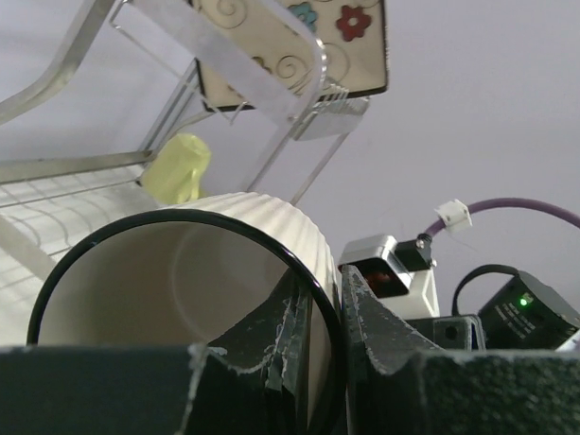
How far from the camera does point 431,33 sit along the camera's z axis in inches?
25.95

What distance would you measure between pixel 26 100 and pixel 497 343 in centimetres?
42.0

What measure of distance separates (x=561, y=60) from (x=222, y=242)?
0.657m

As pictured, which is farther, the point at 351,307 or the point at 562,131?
the point at 562,131

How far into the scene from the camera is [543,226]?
2.224ft

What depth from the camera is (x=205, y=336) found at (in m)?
0.175

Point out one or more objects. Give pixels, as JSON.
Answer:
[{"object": "cup", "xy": [237, 229]}]

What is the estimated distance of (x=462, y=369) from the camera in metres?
0.030

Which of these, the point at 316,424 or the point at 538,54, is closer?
the point at 316,424

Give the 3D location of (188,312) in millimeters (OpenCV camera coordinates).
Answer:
(-41, 39, 173)

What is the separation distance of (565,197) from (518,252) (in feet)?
0.424

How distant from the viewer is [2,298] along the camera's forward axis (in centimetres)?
46.2

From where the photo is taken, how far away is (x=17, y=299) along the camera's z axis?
472 millimetres

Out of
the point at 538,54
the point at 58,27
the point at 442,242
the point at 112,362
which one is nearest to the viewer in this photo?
the point at 112,362

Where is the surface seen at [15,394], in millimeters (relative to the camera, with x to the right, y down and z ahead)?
(-21, 14, 33)

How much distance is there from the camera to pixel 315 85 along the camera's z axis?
30.9cm

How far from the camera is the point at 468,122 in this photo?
2.190ft

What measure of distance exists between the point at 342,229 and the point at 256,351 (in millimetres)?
729
